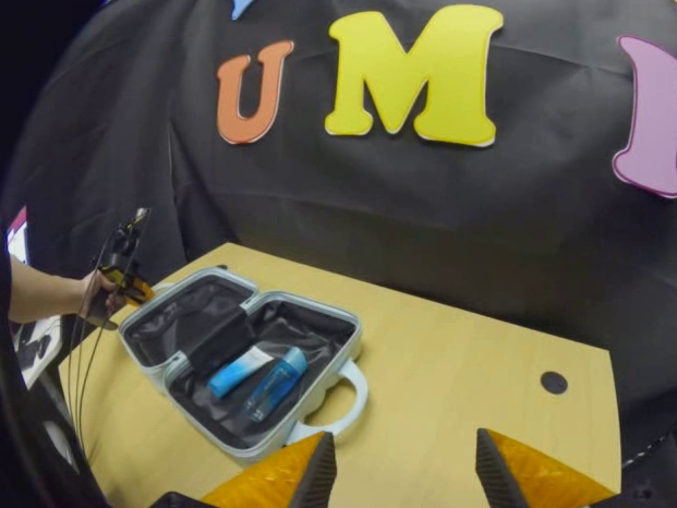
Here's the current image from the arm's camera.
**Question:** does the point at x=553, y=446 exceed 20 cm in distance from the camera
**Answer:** Yes

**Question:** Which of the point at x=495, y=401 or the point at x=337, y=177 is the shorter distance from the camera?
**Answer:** The point at x=495, y=401

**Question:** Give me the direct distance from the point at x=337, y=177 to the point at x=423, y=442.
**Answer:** 57.7 cm

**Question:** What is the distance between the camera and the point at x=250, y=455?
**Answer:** 33.0 cm

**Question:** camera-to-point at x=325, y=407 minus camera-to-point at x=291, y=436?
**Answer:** 9.1 cm

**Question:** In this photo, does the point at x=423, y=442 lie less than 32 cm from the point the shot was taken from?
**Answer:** No

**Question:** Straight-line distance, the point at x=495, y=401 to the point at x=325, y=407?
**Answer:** 26.1 cm

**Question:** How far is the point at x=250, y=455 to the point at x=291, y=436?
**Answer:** 6.7 cm

